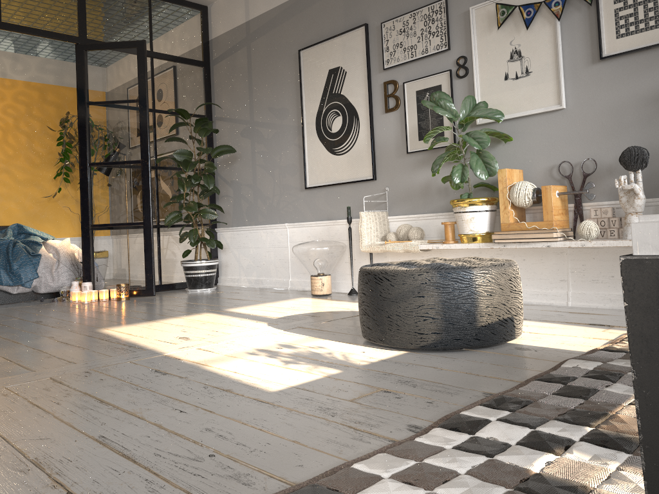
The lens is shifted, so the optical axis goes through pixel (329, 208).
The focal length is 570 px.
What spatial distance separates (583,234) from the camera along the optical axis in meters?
3.04

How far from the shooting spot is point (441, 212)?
4006 millimetres

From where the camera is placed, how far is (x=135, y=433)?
150 cm

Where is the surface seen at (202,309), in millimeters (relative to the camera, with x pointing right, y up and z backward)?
(-904, -718, -4050)

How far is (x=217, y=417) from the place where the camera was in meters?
1.60

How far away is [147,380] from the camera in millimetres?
2070

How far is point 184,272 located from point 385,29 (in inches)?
112

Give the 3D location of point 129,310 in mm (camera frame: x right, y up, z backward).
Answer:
(-1472, -751, -4181)

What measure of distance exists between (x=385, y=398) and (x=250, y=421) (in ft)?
1.35

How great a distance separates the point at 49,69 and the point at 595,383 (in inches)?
305

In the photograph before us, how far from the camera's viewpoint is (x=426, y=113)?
4.06 meters

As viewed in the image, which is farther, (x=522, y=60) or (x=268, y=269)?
(x=268, y=269)

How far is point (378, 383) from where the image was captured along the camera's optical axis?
187 cm

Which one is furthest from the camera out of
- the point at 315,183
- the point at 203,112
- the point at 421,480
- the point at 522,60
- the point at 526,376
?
the point at 203,112

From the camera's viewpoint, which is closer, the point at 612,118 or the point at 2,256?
the point at 612,118

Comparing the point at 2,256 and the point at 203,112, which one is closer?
the point at 2,256

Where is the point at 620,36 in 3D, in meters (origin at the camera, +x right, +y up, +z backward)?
(1.60, 0.94, -3.12)

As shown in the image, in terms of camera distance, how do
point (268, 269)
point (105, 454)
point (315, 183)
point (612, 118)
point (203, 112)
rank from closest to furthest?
point (105, 454) → point (612, 118) → point (315, 183) → point (268, 269) → point (203, 112)

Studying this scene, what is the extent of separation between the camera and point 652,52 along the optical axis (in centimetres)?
303

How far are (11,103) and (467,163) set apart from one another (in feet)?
20.1

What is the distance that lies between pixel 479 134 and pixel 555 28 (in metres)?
0.78

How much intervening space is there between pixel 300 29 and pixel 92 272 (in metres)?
2.85

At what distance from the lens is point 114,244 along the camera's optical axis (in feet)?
16.7
